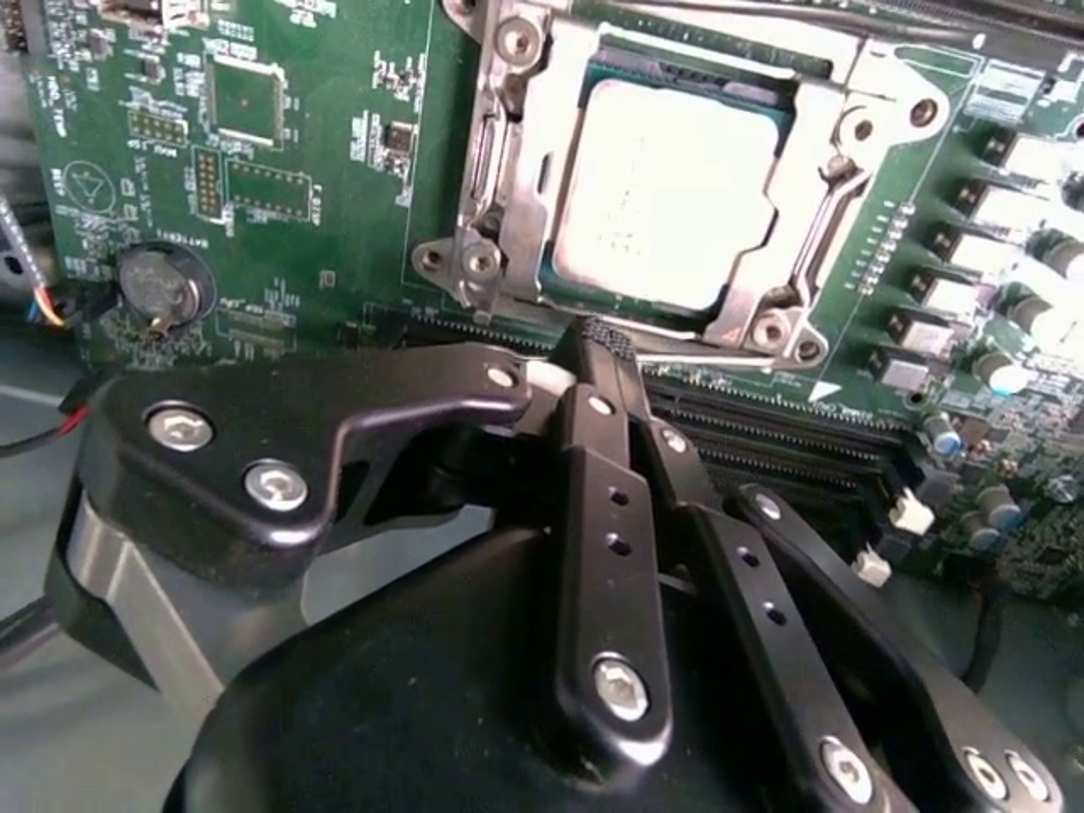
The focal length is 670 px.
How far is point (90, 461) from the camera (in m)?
0.070
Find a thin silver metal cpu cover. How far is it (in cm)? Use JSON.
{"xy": [527, 188], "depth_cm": 14.3}
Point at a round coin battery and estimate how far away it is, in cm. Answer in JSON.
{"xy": [158, 283], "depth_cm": 16.6}
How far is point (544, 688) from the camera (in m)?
0.065
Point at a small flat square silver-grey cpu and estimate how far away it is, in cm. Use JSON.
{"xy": [671, 195], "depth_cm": 14.0}
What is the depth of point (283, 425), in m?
0.080
